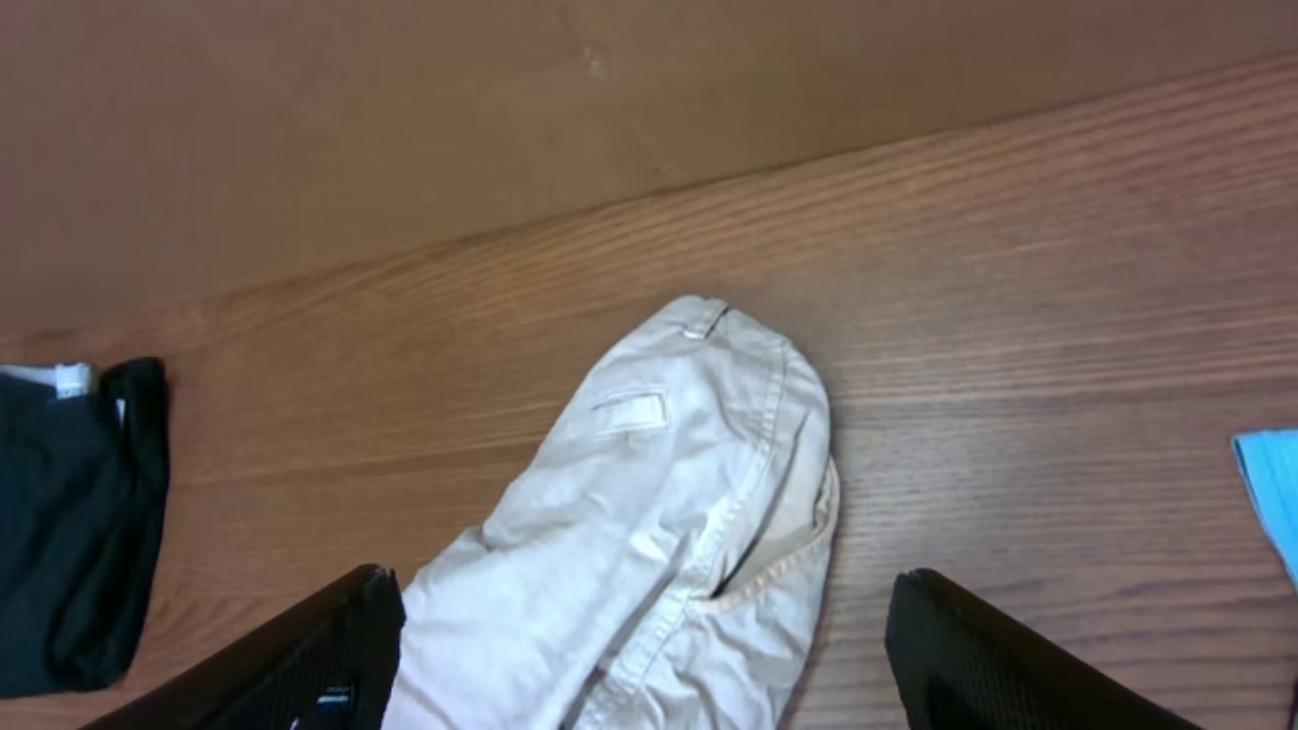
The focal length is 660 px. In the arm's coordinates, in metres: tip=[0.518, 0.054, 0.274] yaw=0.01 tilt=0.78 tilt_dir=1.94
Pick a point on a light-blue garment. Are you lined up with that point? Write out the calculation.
Light-blue garment: pixel (1268, 447)
Going straight down, the gripper lands at: (809, 572)
Offset right in the image: about 0.204 m
Offset up in the image: about 0.056 m
Image right, in the arm's axes = (cos(yaw), sin(yaw)) = (cos(0.01), sin(0.01)) = (1.000, 0.010)
Image up, in the arm's axes = (-sin(yaw), cos(yaw)) = (-0.010, 1.000)
Move = offset right * image right + offset up * image up = 0.204 * (1.000, 0.010) + 0.056 * (-0.010, 1.000) = (0.203, 0.058) m
Target = tip + move = (0.518, 0.054) + (0.203, 0.058) = (0.721, 0.112) m
Length of the move = sqrt(0.203^2 + 0.058^2) = 0.211 m
Lined up (within 0.02 m)? 0.211 >= 0.02, so no
